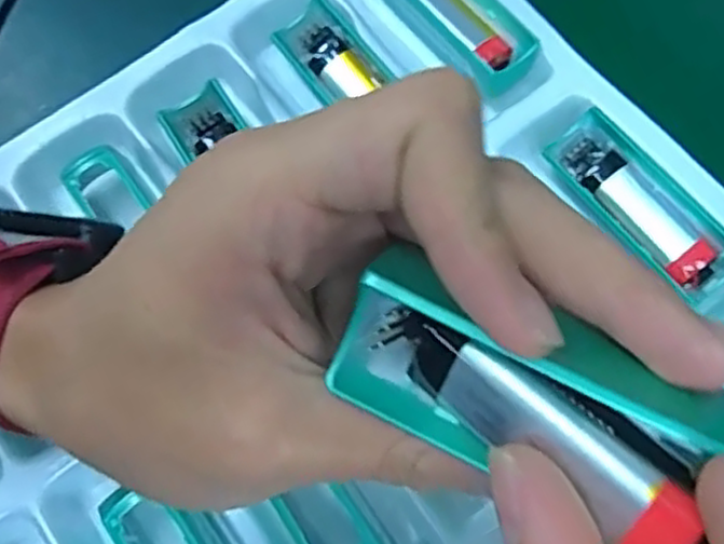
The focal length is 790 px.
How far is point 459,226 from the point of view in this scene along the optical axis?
0.411 feet

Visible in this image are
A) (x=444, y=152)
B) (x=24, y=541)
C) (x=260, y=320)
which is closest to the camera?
(x=444, y=152)

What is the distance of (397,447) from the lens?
15.0cm

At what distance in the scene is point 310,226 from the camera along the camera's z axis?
0.450 ft

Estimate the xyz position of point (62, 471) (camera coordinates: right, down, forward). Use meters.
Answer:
(-0.100, 0.066, 0.276)

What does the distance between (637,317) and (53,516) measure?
225mm

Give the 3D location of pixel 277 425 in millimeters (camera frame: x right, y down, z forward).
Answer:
(-15, 28, 148)

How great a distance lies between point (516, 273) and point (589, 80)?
0.674ft

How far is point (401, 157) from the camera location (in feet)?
0.417

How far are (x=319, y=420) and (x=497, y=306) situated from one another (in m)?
0.045

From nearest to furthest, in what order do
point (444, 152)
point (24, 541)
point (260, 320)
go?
point (444, 152) < point (260, 320) < point (24, 541)

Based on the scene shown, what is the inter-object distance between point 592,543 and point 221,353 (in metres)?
0.071

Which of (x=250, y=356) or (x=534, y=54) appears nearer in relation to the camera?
(x=250, y=356)

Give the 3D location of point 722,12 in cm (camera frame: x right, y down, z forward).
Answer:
(45.6, -32.9, 96.5)

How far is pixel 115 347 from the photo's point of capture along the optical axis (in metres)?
0.154

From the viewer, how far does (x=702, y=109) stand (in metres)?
1.039

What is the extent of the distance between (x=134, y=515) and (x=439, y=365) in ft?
0.572

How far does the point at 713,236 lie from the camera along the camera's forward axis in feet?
0.914

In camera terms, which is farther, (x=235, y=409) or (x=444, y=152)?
(x=235, y=409)

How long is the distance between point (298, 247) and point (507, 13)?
21.6 centimetres

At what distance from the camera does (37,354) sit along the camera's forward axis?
0.578 ft

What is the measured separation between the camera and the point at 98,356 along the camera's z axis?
158 millimetres

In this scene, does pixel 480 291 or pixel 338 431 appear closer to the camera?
pixel 480 291
